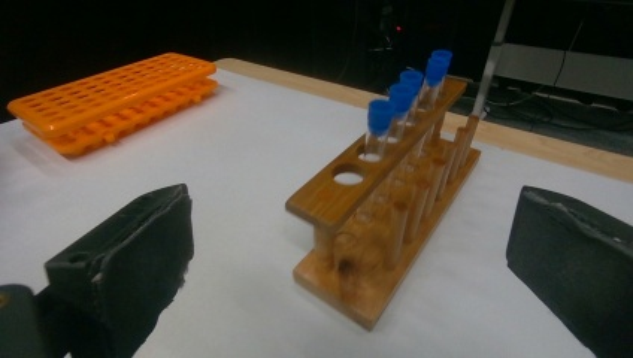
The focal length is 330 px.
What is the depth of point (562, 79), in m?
1.39
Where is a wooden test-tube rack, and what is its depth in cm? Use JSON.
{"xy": [353, 270], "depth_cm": 23.6}
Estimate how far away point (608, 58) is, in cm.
125.6
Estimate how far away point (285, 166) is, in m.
0.37
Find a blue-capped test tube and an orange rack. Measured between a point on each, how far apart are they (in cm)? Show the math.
Blue-capped test tube: at (381, 109), depth ≈ 20.1 cm
Orange rack: at (79, 115), depth ≈ 37.6 cm
Offset across the image ≈ 31.8 cm
Depth offset = 37.6 - 20.1 = 17.5 cm
Straight-line distance = sqrt(offset across the image^2 + depth offset^2) = sqrt(31.8^2 + 17.5^2) = 36.3 cm
